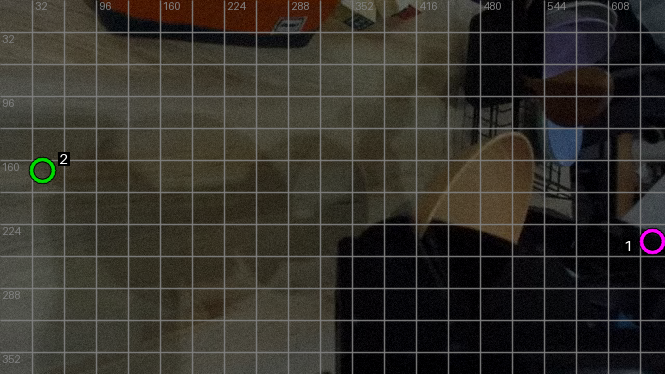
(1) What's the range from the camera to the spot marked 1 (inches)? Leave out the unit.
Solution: 13.3
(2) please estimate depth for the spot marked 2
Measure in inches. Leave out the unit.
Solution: 11.1
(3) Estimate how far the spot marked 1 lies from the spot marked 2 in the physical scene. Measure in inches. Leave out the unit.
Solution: 20.0
